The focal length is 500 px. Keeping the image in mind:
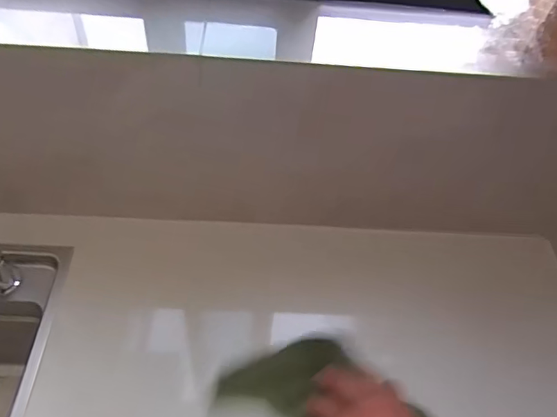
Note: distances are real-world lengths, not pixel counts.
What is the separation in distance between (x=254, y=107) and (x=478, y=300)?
1.651ft

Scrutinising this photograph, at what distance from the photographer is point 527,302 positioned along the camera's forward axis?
787mm

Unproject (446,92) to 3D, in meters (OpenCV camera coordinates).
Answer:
(0.223, -0.155, 0.671)

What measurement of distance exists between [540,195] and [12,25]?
2.664 ft

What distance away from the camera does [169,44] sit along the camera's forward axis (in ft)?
2.294

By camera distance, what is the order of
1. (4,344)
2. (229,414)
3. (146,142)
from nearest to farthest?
(229,414)
(146,142)
(4,344)

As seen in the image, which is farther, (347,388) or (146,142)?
(146,142)

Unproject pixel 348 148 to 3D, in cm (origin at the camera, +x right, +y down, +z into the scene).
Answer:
(10.0, -8.6, 71.6)

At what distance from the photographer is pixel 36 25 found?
2.169 feet

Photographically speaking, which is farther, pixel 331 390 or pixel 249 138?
pixel 249 138

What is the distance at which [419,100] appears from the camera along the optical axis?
688 mm

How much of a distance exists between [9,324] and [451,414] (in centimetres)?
74.7

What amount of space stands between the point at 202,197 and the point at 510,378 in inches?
21.82

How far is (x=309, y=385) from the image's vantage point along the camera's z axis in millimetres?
585

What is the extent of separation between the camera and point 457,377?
2.813 ft

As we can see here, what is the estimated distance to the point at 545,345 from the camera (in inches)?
29.61

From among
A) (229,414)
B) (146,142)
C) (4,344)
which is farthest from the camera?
(4,344)

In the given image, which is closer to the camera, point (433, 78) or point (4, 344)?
point (433, 78)

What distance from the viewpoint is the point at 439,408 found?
0.870 m

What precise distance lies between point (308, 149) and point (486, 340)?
1.455 ft

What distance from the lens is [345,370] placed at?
608mm

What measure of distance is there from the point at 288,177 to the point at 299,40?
187 mm

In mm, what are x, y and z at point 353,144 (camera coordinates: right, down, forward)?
(107, -92, 715)
